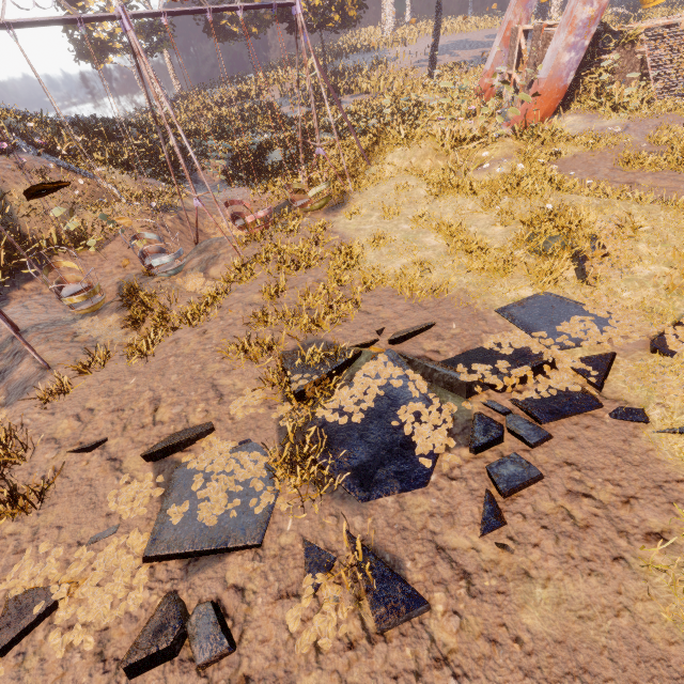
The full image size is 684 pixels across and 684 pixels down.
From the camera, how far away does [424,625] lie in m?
3.73

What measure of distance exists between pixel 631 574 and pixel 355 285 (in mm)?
7278

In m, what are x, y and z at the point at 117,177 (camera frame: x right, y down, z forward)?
(-9.86, -7.19, 14.98)

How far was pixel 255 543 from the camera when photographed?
450 centimetres

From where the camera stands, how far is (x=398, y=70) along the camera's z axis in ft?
118

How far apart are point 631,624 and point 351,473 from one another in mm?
3378

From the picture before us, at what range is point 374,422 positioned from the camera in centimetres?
559

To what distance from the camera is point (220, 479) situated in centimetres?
529

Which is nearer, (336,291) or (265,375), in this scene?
(265,375)

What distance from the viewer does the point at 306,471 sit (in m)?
5.25

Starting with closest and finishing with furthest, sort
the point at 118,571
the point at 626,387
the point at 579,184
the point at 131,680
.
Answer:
the point at 131,680
the point at 118,571
the point at 626,387
the point at 579,184

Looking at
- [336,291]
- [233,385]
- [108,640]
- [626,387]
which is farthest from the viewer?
[336,291]

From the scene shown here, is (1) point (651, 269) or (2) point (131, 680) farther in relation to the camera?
(1) point (651, 269)

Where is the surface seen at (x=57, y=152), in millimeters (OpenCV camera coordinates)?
(-12883, -8580, 15469)

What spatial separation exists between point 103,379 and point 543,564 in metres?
8.66

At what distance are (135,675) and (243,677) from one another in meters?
1.22

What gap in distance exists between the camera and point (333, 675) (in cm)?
354

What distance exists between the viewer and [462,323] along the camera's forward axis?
7.38m

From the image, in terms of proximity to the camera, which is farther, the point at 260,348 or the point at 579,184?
the point at 579,184

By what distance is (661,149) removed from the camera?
41.0 feet

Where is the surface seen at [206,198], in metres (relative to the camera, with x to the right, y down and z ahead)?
(-6.76, -7.18, 17.09)

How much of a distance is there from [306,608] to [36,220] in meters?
16.6

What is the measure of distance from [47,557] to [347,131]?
23659 millimetres
